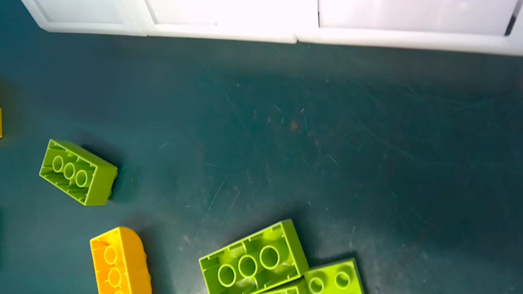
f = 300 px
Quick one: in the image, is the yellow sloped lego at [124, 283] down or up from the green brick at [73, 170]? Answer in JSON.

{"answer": "down"}

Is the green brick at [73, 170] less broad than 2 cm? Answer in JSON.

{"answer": false}

